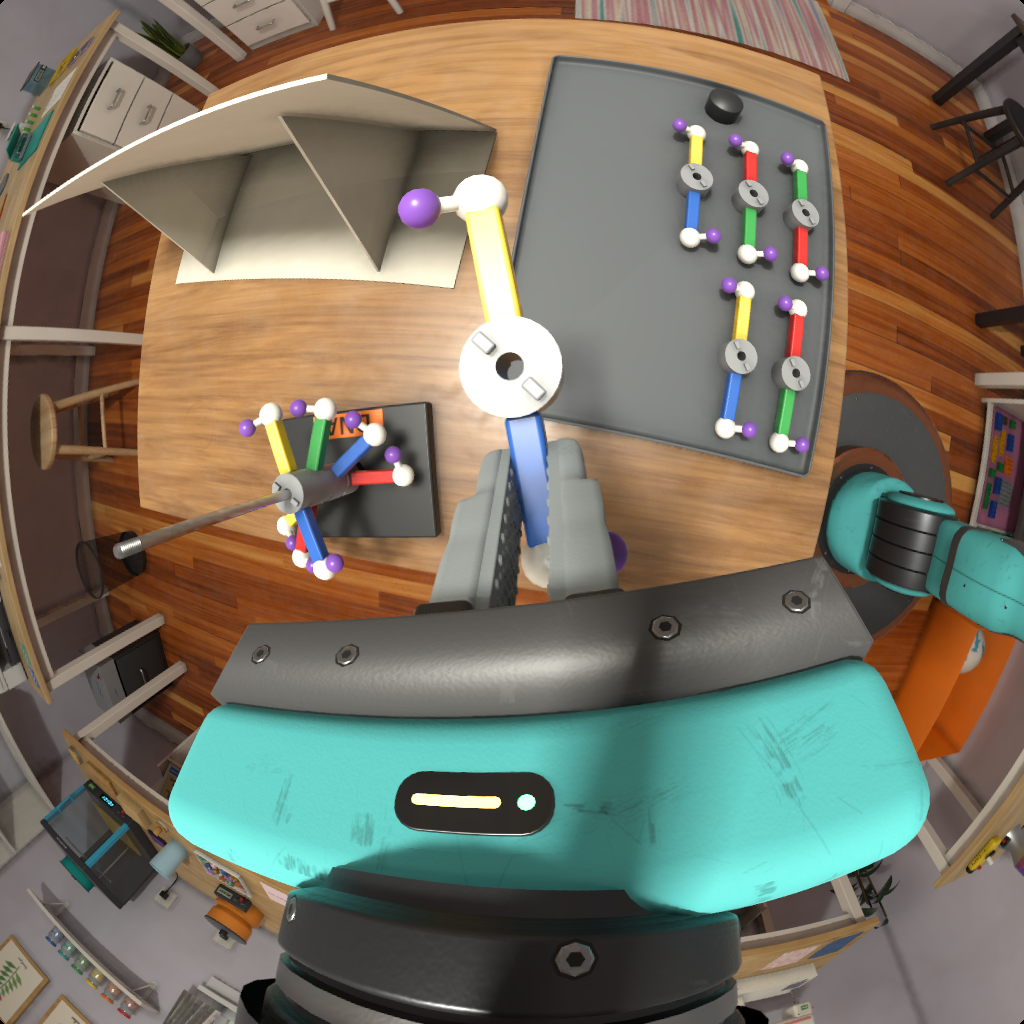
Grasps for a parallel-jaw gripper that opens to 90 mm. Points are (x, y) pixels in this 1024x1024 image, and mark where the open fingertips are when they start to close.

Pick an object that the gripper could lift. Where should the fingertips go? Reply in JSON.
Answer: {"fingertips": [[775, 215], [819, 226]]}

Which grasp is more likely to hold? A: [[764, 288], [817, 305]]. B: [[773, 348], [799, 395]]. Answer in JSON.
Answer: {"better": "B", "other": "slips"}

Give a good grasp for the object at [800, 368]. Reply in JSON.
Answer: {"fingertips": [[758, 369], [811, 384]]}

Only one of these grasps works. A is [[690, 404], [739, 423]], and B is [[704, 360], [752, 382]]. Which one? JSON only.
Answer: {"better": "B", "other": "finger_hits_object"}

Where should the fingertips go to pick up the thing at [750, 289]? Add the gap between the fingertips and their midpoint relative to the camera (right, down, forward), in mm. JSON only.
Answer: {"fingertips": [[706, 356], [758, 363]], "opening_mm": 54, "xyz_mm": [203, -140, 347]}

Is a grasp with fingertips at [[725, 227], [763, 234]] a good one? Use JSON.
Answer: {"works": true}

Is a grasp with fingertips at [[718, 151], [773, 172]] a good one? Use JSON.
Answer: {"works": false, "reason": "off_balance"}

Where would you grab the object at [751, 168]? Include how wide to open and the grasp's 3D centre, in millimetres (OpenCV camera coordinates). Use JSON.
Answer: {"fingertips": [[722, 198], [770, 208]], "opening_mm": 53, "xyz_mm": [230, -302, 306]}

